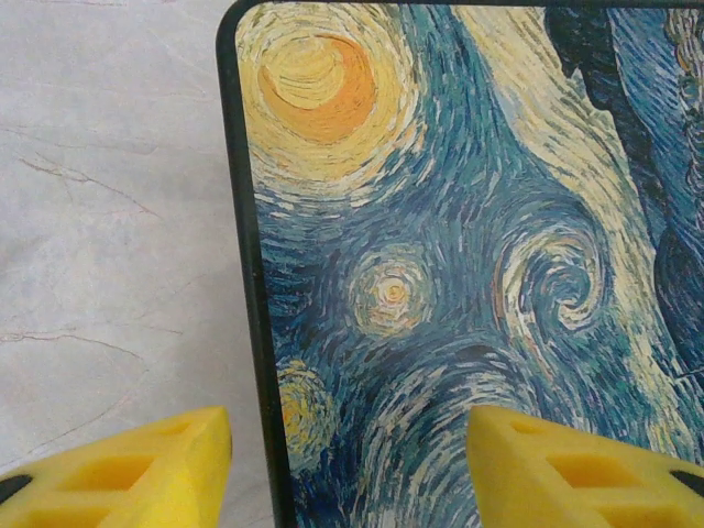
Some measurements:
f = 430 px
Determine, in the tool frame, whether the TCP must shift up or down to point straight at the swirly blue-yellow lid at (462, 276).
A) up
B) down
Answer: A
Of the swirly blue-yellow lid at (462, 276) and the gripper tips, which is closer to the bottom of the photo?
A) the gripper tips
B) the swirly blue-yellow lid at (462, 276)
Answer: A
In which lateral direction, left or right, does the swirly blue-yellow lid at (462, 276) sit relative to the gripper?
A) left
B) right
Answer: B
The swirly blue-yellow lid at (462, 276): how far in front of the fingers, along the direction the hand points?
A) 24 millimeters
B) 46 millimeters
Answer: A
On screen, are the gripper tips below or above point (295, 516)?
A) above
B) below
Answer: A
